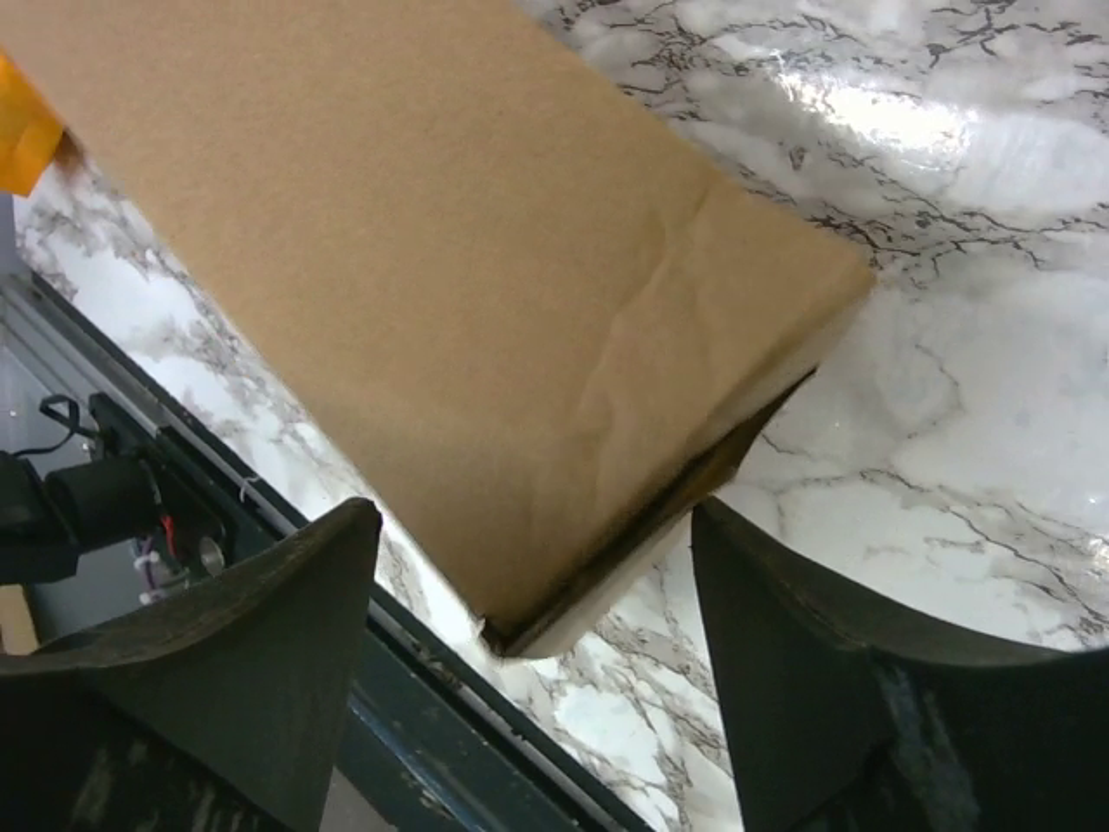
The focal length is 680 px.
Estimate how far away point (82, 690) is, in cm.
5.7
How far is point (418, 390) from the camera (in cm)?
15.6
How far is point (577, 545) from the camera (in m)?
0.142
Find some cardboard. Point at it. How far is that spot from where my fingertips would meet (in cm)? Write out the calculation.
Where the fingertips would meet: at (531, 509), depth ≈ 14.9 cm
Cardboard: at (510, 290), depth ≈ 15.9 cm
Ahead = object depth - fingertip depth = 15.9 - 14.9 = 1.0 cm
Right of the fingertips ≈ -0.5 cm
Down from the fingertips ≈ -5.0 cm
Distance = √(ahead² + right² + down²) = √(1.0² + (-0.5)² + (-5.0)²) = 5.1 cm
